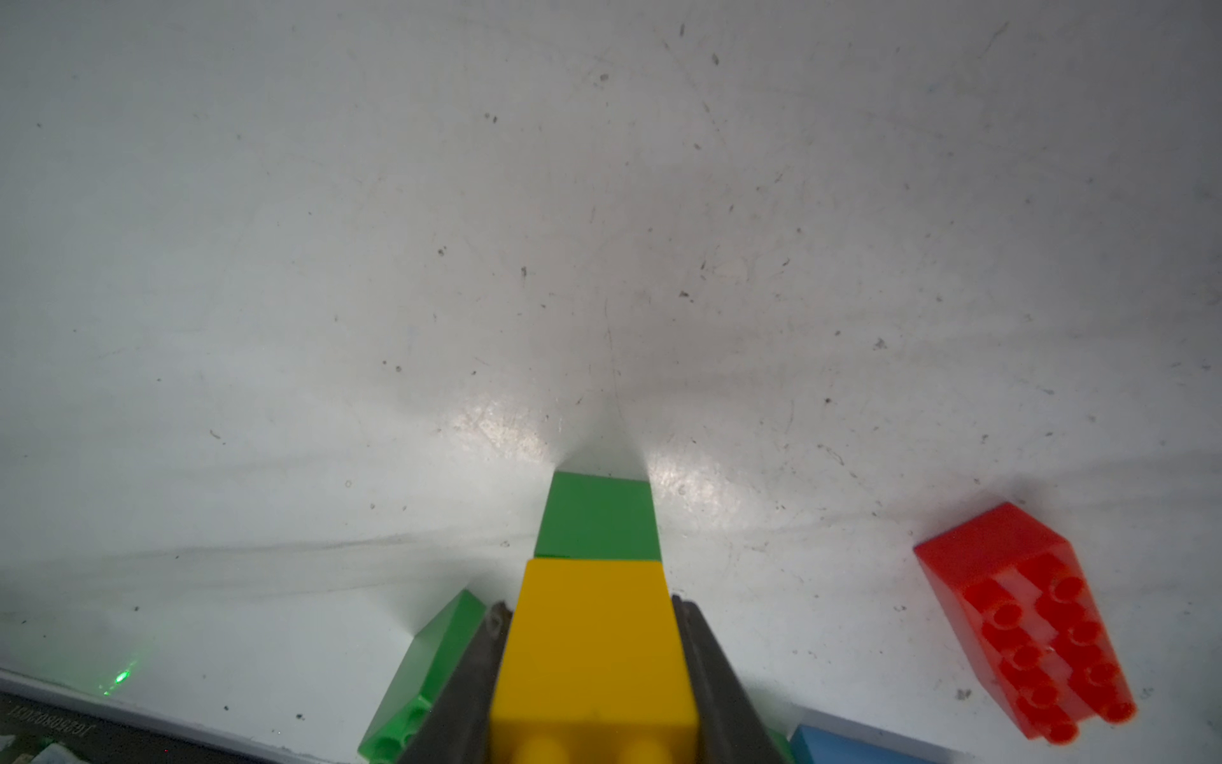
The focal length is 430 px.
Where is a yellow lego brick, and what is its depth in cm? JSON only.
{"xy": [592, 701], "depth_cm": 6.5}
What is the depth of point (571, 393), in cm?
13.0
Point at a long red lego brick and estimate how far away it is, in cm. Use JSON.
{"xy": [1003, 571], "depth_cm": 12.1}
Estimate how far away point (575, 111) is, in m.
0.110
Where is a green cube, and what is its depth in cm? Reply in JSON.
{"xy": [600, 523], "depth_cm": 12.0}
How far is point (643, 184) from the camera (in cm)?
11.4
